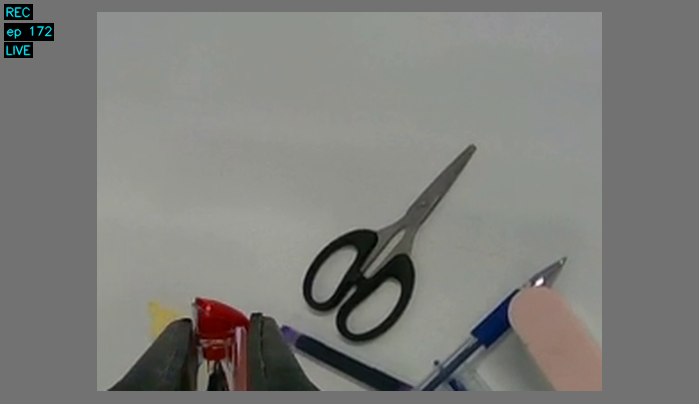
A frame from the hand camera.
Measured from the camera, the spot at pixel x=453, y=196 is 364mm away.
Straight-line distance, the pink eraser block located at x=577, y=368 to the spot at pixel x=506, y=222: 92mm.
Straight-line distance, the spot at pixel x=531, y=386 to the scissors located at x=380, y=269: 92mm.
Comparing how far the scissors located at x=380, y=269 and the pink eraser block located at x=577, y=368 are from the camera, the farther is the scissors.
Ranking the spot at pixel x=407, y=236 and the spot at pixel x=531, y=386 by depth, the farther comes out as the spot at pixel x=407, y=236.
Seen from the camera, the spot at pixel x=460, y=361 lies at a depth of 316mm.
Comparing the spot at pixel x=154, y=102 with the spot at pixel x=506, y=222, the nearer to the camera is the spot at pixel x=506, y=222.
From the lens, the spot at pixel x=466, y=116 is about 382mm away.
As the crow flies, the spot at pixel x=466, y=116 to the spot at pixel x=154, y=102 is 238mm.
